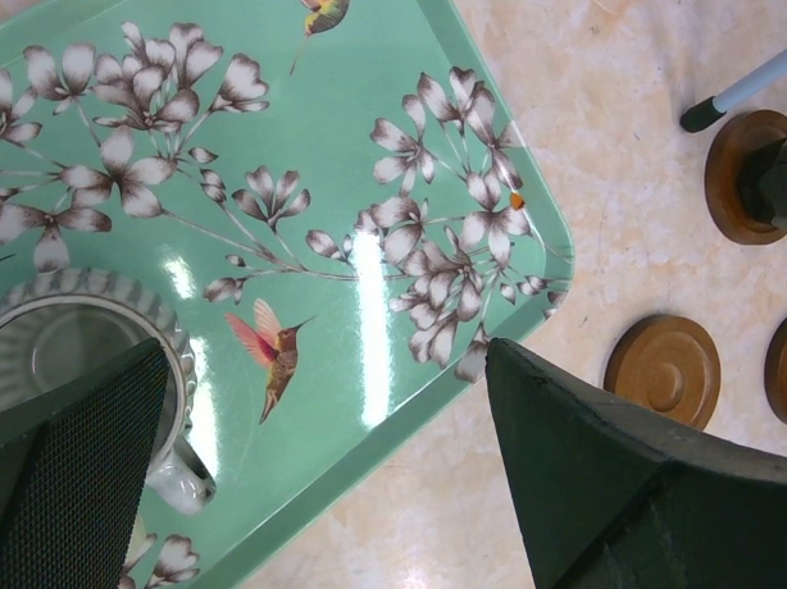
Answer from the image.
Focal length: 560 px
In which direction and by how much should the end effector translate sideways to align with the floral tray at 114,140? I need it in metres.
left 0.111 m
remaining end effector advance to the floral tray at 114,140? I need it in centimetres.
about 16.1 cm
